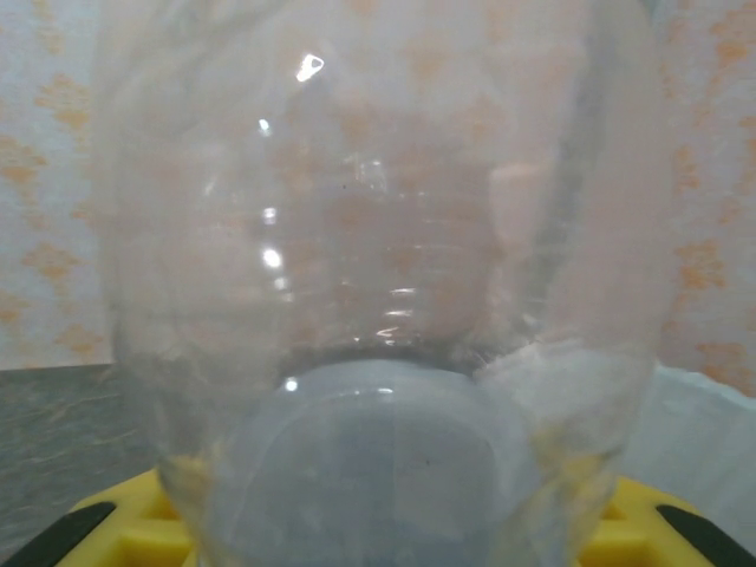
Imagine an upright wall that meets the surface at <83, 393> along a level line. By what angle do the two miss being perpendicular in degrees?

Approximately 0 deg

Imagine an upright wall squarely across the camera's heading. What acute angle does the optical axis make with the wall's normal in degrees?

Approximately 36 deg

